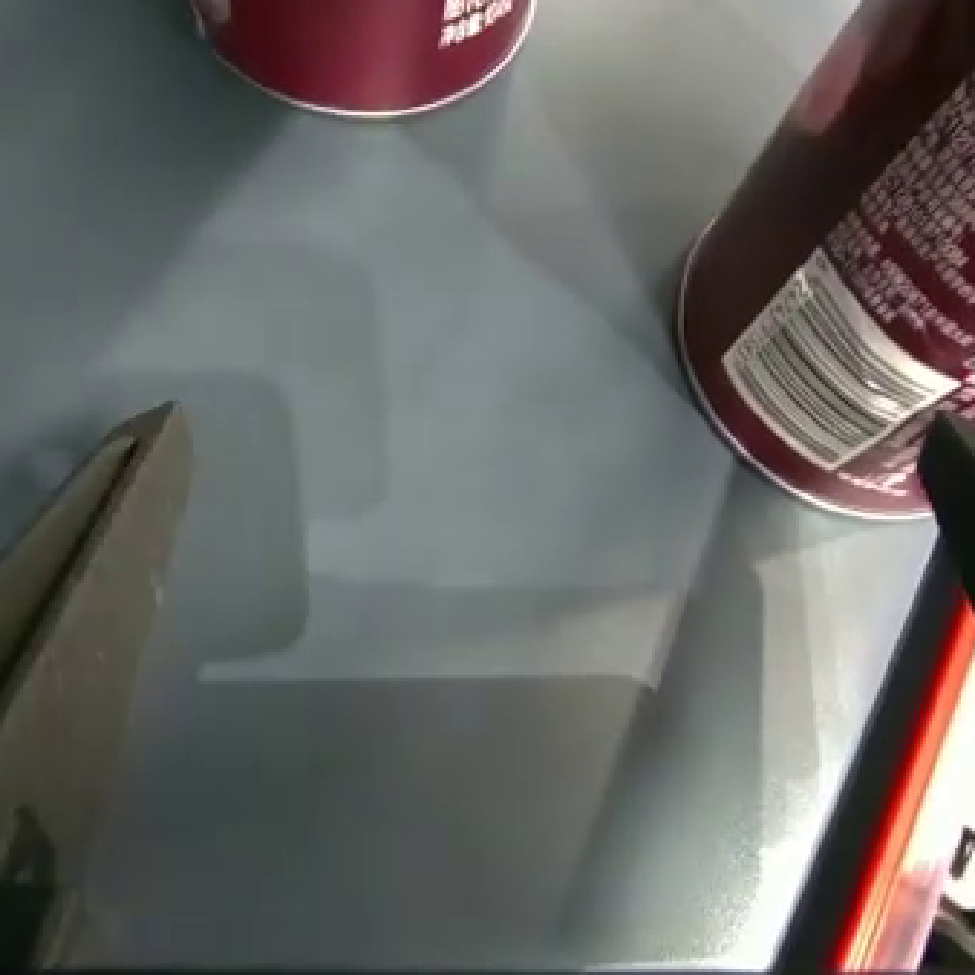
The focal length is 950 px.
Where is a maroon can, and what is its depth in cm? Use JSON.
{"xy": [367, 33], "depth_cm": 15.5}
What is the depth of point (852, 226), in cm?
11.4
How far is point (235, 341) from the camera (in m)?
0.158
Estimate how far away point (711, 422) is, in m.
0.161
